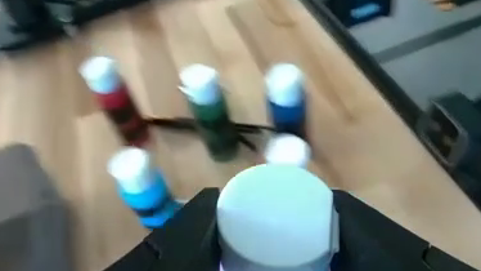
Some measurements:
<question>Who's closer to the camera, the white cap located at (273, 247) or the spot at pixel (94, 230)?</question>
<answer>The white cap located at (273, 247) is nearer.</answer>
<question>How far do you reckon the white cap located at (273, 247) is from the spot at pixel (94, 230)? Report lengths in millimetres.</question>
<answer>I'd say 336mm.</answer>
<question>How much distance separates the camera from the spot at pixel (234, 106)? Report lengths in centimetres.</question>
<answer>Looks like 45cm.</answer>
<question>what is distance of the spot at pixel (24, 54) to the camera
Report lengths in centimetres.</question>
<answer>60cm from the camera.</answer>
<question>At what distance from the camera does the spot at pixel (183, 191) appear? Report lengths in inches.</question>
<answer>I'd say 15in.</answer>
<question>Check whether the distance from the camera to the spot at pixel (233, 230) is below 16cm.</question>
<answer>Yes.</answer>
